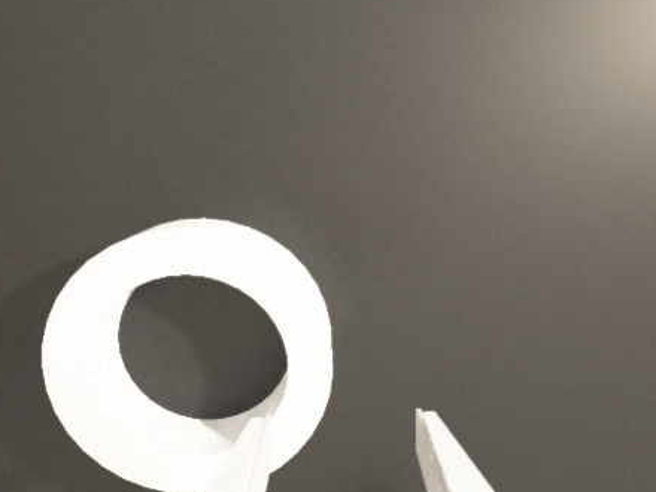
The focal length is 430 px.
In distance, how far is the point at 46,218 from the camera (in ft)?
0.58

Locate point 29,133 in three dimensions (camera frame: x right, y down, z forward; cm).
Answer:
(-11.9, -4.5, 17.1)

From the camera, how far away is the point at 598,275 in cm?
18.9

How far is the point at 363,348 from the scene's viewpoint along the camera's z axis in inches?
7.64

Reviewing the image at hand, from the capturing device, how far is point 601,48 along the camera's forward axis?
0.550ft

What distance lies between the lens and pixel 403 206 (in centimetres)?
18.0

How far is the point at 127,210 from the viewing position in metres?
0.18

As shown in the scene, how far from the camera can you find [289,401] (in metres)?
0.17

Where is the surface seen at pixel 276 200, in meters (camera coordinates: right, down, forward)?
(-0.021, -0.019, 0.179)

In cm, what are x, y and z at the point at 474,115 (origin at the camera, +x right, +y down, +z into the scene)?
(6.0, -5.4, 17.2)

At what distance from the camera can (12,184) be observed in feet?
0.57

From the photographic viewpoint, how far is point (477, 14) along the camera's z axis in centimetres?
16.4
